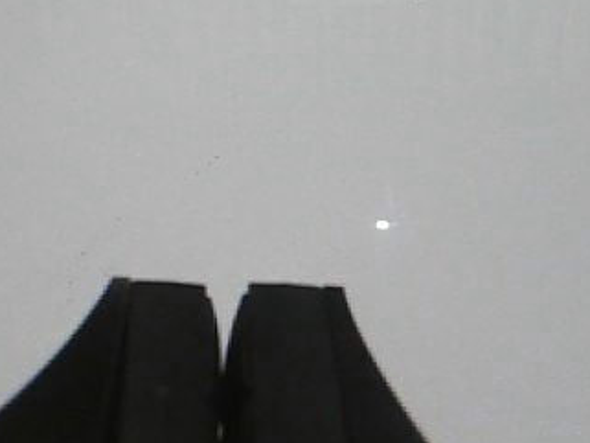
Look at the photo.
Query: How far is the spot at pixel column 374, row 45 away from the spot at pixel column 56, row 190? [cm]
Result: 23.8 centimeters
Query: Which is closest to the camera between the spot at pixel column 489, row 203 and the spot at pixel column 261, row 375?
Result: The spot at pixel column 261, row 375
Query: Depth of the spot at pixel column 168, row 379 from the viewer? [cm]
Result: 9.4 centimeters
Query: For the spot at pixel column 322, row 396 and the spot at pixel column 374, row 45, which is farther from the camera?
Result: The spot at pixel column 374, row 45
Query: How far into the scene is the spot at pixel column 52, row 144, counting from the camera? [cm]
Result: 49.6 centimeters
